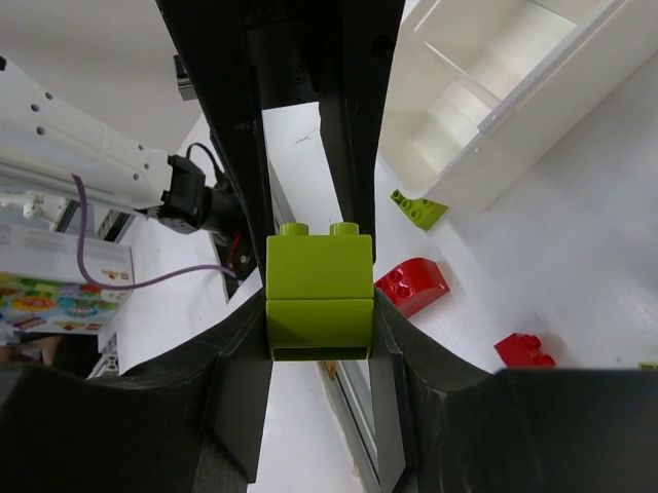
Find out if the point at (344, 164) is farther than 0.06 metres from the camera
yep

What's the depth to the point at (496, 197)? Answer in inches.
13.4 inches

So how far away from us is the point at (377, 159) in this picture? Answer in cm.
44.6 centimetres

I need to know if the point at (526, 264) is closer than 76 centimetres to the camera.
yep

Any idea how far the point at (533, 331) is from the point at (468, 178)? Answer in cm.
12.5 centimetres

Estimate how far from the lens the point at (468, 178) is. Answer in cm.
29.6 centimetres

